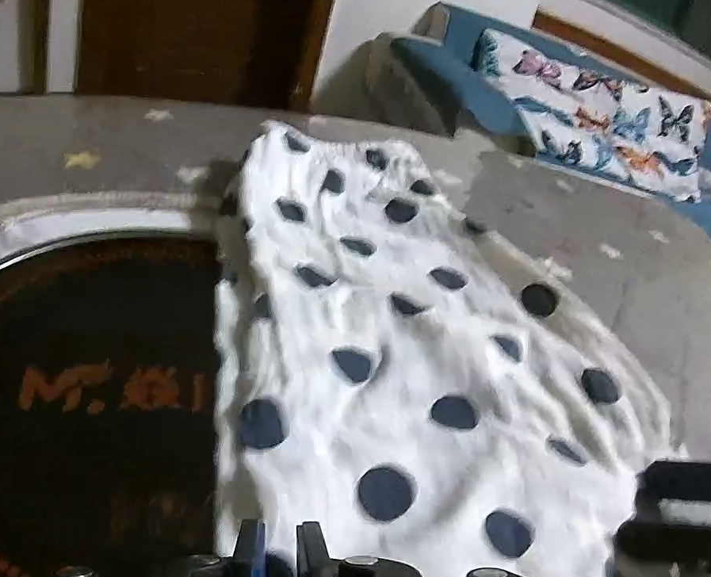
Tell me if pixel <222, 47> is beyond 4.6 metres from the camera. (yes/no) No
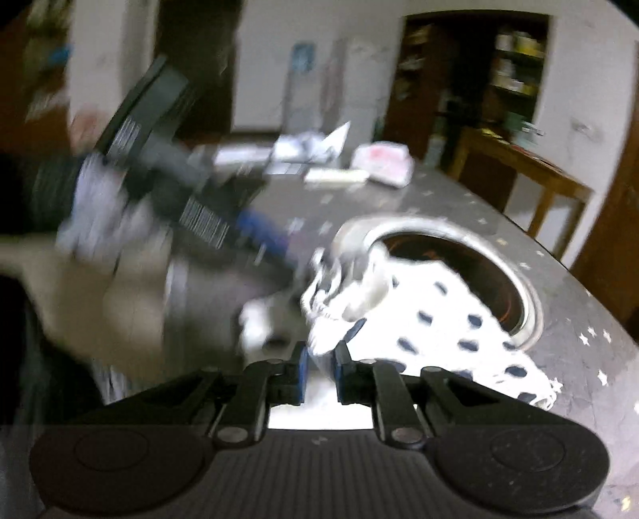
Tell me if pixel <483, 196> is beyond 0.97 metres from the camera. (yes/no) Yes
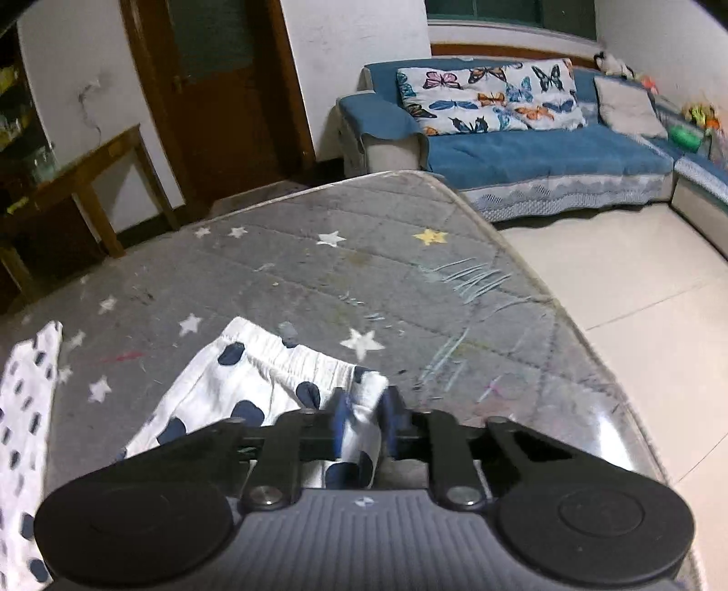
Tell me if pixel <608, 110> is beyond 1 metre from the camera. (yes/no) Yes
